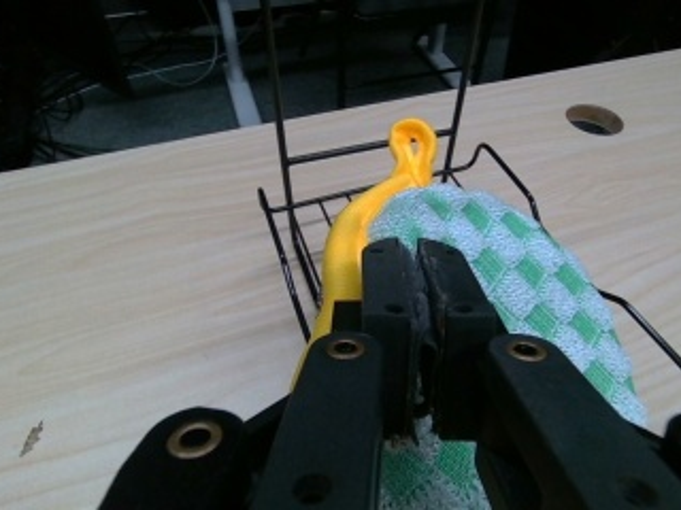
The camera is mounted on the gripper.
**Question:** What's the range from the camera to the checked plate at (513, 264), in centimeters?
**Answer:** It's roughly 13.6 centimeters from the lens.

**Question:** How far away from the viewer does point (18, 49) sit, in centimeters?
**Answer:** That's 162.1 centimeters.

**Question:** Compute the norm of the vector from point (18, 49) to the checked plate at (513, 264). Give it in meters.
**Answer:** ~1.998 meters

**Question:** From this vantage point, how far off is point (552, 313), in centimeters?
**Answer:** I'd estimate 12.7 centimeters.

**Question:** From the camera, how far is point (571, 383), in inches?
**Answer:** Looks like 2.5 inches.

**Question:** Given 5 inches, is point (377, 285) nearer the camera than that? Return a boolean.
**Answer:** true

